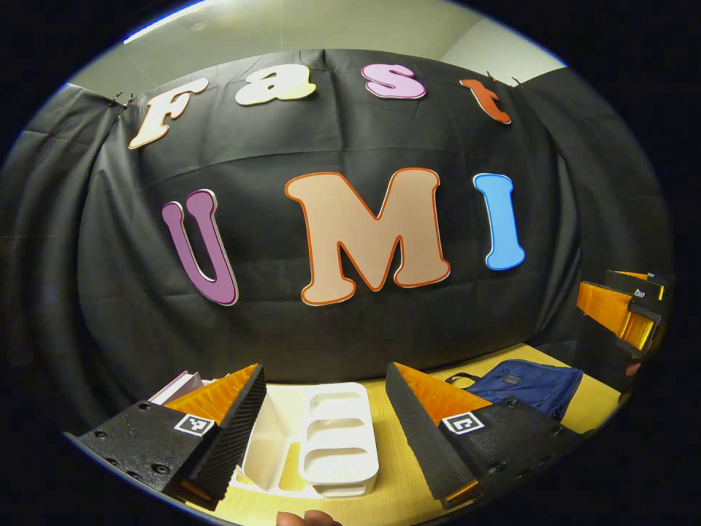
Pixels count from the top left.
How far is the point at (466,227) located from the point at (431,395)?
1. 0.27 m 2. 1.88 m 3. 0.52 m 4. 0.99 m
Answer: 3
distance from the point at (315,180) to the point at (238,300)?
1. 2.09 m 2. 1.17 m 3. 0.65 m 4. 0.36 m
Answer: 4
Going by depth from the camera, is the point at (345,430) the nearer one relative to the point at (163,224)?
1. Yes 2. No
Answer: 1
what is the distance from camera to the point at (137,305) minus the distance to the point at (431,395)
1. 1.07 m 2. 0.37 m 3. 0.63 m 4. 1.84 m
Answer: 2
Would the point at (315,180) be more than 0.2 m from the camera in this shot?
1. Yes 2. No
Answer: 1
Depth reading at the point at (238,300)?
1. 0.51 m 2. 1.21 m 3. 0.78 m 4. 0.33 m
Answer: 1
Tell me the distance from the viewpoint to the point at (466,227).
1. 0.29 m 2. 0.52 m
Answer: 2
